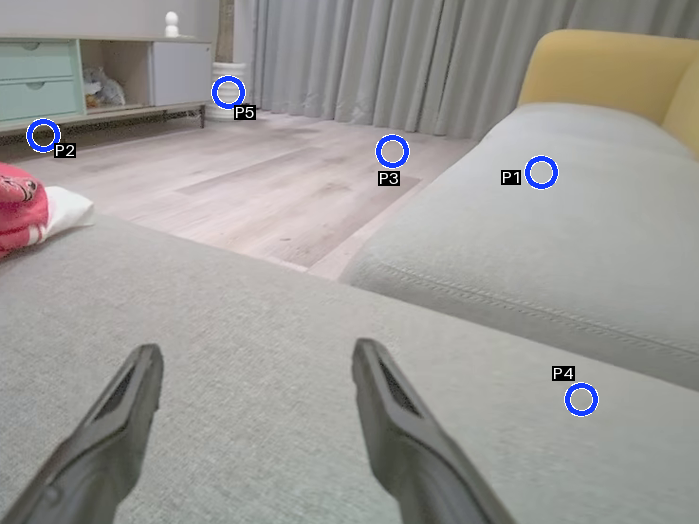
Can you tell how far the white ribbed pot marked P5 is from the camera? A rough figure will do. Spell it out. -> three hundred twenty-two centimetres
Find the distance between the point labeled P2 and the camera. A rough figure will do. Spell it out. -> two hundred thirty-two centimetres
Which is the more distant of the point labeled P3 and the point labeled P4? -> the point labeled P3
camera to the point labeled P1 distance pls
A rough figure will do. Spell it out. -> eighty-seven centimetres
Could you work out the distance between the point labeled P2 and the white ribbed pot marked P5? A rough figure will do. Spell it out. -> one hundred twenty-nine centimetres
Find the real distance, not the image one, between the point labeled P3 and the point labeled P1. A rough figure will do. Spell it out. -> two hundred twelve centimetres
